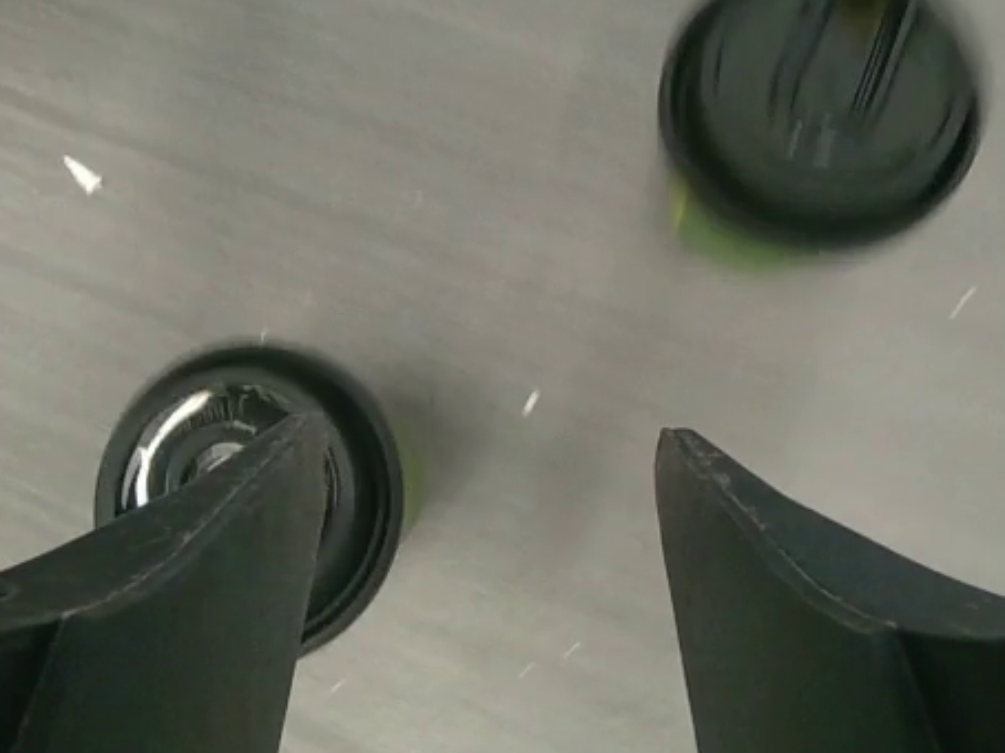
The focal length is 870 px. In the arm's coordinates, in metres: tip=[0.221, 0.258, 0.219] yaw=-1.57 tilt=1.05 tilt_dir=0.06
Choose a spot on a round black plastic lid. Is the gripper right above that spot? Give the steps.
Round black plastic lid: at (822, 111)
Where the gripper would land: (540, 480)
Error right in the image ≈ 0.082 m
Error up in the image ≈ 0.097 m
Image right, in the arm's axes = (cos(yaw), sin(yaw)) = (cos(-1.57), sin(-1.57)) = (0.001, -1.000)
Image up, in the arm's axes = (-sin(yaw), cos(yaw)) = (1.000, 0.001)
Move = error right × image right + error up × image up = 0.082 × (0.001, -1.000) + 0.097 × (1.000, 0.001) = (0.097, -0.082) m
Target = tip + move = (0.221, 0.258) + (0.097, -0.082) = (0.318, 0.176) m
Length of the move = √(0.097² + (-0.082)²) = 0.127 m
Lined up (within 0.02 m)? 0.127 ≥ 0.02, so no
